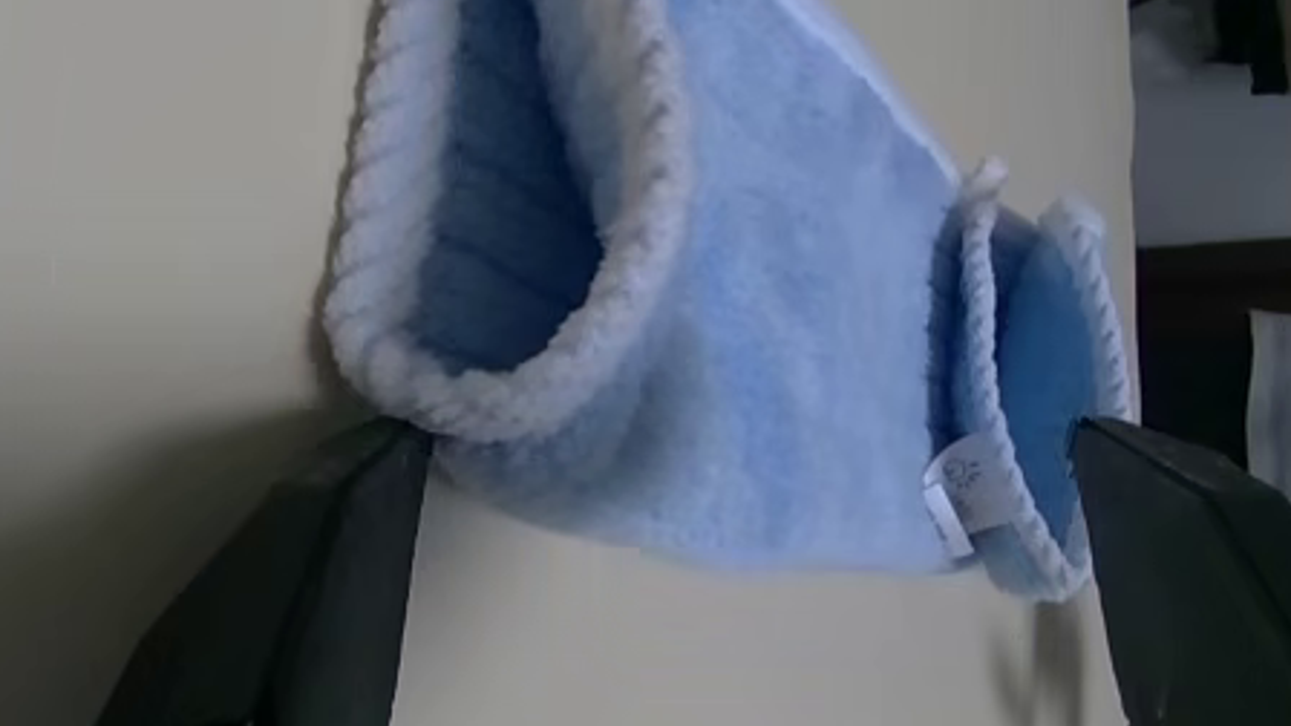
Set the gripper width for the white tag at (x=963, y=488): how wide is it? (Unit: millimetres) 19 mm
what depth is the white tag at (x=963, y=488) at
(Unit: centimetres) 27.7 cm
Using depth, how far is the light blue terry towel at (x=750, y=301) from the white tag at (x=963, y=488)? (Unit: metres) 0.118 m
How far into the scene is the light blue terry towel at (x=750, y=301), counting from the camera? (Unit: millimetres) 186 mm
